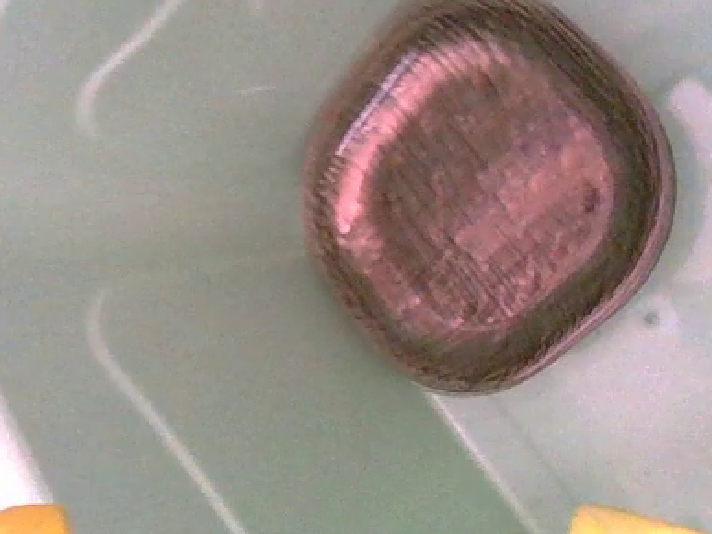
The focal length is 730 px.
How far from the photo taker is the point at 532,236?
0.293m

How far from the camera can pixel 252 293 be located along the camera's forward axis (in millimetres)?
313

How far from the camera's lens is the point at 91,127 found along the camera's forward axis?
9.84 inches

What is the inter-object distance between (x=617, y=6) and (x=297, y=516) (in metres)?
0.229

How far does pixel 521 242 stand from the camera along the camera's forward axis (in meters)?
0.295

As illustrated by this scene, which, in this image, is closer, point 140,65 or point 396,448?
point 140,65

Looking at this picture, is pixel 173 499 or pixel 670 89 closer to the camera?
pixel 173 499

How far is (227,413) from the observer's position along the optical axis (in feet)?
0.853

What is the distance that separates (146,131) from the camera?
0.875 ft

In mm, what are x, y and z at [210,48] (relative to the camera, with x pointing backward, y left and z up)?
(-259, 52, 78)

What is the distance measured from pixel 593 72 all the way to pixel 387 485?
173 mm

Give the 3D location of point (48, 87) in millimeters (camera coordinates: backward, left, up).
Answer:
(-229, 99, 58)

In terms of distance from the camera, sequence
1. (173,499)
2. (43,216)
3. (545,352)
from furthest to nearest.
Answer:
(545,352) → (43,216) → (173,499)

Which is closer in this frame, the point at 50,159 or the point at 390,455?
the point at 50,159

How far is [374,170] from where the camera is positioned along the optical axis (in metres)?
0.328

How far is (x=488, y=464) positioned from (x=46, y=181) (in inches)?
8.76

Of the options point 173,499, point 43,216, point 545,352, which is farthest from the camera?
point 545,352

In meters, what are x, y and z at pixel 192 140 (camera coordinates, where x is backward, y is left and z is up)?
(-0.287, 0.066, 0.050)

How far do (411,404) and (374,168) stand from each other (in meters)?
0.108

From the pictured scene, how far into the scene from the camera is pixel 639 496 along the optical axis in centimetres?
29.7

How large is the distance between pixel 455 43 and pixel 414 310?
0.113 m

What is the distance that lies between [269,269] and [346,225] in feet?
0.134

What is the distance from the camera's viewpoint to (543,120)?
28.6cm
